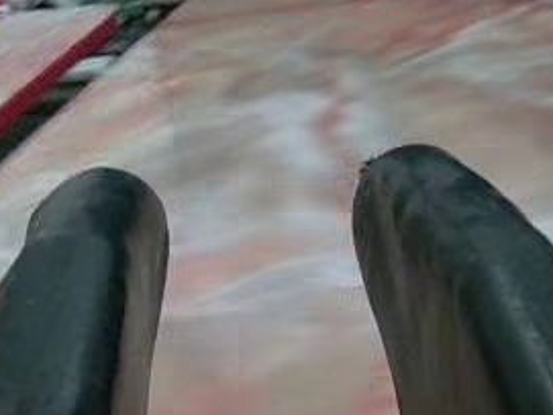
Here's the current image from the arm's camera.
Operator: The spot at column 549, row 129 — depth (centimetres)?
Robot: 44 cm.
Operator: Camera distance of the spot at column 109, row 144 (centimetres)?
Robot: 49 cm.
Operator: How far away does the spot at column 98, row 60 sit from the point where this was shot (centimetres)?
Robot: 78 cm.
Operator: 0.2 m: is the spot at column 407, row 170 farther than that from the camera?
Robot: No.
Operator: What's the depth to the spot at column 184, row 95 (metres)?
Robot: 0.56 m.
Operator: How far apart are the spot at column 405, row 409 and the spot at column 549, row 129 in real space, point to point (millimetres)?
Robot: 375 mm.
